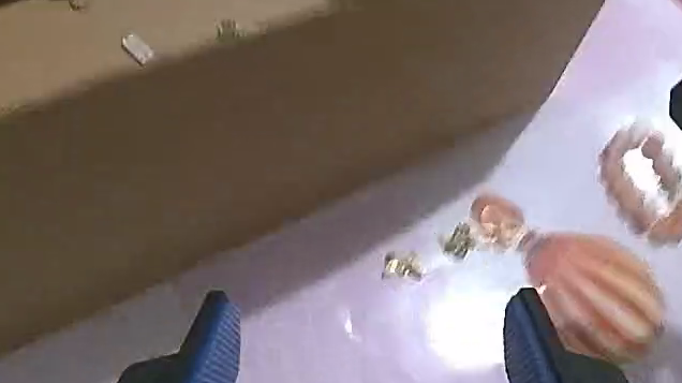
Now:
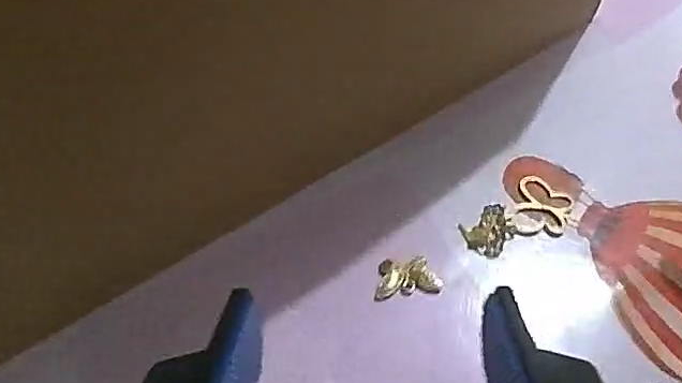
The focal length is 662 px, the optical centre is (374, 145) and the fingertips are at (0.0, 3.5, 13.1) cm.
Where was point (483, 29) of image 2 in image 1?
[462, 108]
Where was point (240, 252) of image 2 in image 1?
[274, 247]
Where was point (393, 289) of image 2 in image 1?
[393, 273]
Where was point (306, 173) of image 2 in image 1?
[338, 193]
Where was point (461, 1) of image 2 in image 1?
[457, 93]
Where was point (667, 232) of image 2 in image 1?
[582, 255]
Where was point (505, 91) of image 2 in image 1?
[476, 147]
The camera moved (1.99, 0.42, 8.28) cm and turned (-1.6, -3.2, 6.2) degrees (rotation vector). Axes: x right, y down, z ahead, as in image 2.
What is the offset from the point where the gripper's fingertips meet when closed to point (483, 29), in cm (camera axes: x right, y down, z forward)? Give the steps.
Match in image 1: (462, 108)
Lens distortion: small
Without the rotation = (462, 108) rotated by (1.6, 3.2, -6.2) degrees = (495, 78)
Disparity in y = 78 - 29 = 49 px
Pixels from centre = 78 - 145 = -67 px
Depth = (focal length · move down - pixels from centre · move ahead) / disparity = (662 · 0.42 - (-67) · 8.28) / 49 = (278.04 - (-554.76)) / 49 = 832.8 / 49 = 17.0 cm
Right of the camera = (x - centre x) · depth / focal length = (483 - 374) · 17.0 / 662 = 2.8 cm
Down from the camera = (y - centre y) · depth / focal length = (29 - 145) · 17.0 / 662 = -3.0 cm
Offset = (right, down, depth) - fingertips = (2.8, -3.0, 17.0) - (0.0, 3.5, 13.1) = (2.8, -6.5, 3.9) cm
Between the fingers? no
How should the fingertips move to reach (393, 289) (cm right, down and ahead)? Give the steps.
Match in image 1: (393, 273)
Lens distortion: small
Without the rotation = (393, 273) rotated by (1.6, 3.2, -6.2) degrees = (443, 250)
Disparity in x = 443 - 393 = 50 px
Pixels from centre = 443 - 374 = 69 px
Depth = (focal length · move right - pixels from centre · move ahead) / disparity = (662 · 1.99 - 69 · 8.28) / 50 = (1317.38 - 571.32) / 50 = 746.06 / 50 = 14.9 cm
Right of the camera = (x - centre x) · depth / focal length = (393 - 374) · 14.9 / 662 = 0.4 cm
Down from the camera = (y - centre y) · depth / focal length = (289 - 145) · 14.9 / 662 = 3.2 cm
Offset = (right, down, depth) - fingertips = (0.4, 3.2, 14.9) - (0.0, 3.5, 13.1) = (0.4, -0.3, 1.8) cm
Between the fingers? no
